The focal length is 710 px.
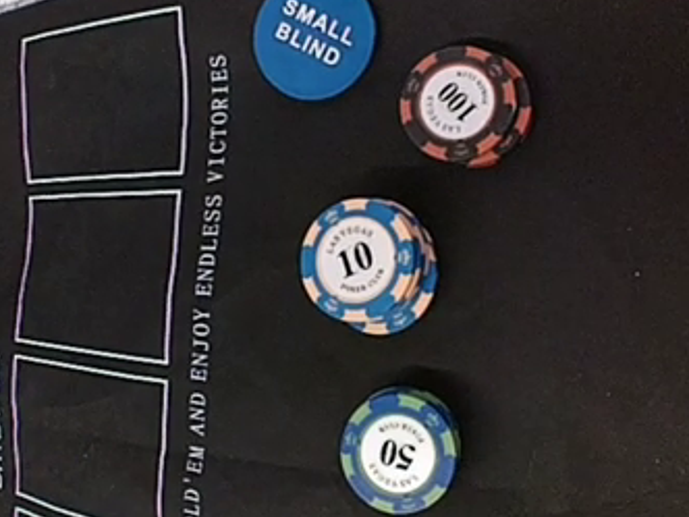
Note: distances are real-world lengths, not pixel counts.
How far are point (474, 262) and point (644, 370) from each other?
0.066 metres

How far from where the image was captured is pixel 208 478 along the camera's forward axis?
0.865 feet

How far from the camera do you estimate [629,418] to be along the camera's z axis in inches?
8.02

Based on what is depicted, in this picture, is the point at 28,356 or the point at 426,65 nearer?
the point at 426,65

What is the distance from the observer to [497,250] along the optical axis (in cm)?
22.7

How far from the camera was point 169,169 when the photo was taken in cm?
28.4

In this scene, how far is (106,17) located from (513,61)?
0.177m

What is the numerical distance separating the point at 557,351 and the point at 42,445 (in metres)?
0.234

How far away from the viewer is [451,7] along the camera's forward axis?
9.31 inches

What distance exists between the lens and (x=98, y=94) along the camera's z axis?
11.69 inches

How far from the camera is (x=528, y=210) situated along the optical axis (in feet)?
0.734

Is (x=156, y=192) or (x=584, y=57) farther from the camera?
(x=156, y=192)

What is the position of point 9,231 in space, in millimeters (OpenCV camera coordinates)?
(-166, -14, 325)

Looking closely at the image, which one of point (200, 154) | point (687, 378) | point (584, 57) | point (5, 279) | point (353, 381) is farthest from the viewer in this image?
point (5, 279)

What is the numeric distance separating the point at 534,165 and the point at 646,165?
0.037 metres

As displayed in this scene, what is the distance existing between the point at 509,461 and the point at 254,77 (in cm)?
17.0

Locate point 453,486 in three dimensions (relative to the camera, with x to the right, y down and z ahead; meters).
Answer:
(0.036, 0.076, 0.225)

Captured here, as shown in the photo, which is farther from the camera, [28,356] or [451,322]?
[28,356]

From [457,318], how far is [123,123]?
167 millimetres

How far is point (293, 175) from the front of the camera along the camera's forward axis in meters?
0.262

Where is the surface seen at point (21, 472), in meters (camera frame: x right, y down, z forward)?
(-0.157, 0.104, 0.310)

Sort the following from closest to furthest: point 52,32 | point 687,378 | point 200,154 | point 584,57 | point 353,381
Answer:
point 687,378, point 584,57, point 353,381, point 200,154, point 52,32

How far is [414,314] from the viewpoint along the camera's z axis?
0.229 m
